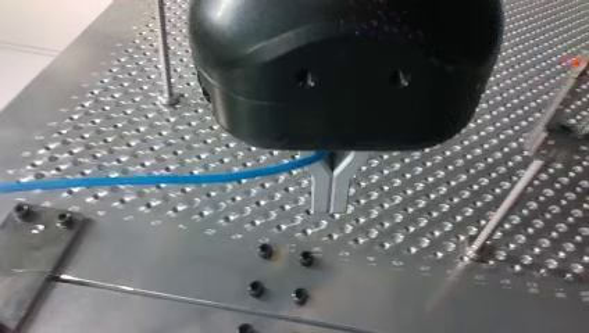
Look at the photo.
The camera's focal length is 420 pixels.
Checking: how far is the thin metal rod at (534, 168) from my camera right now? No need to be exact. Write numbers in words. twenty-six centimetres
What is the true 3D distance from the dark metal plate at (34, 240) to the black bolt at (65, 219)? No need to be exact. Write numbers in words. two centimetres
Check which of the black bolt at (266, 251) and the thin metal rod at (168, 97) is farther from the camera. the thin metal rod
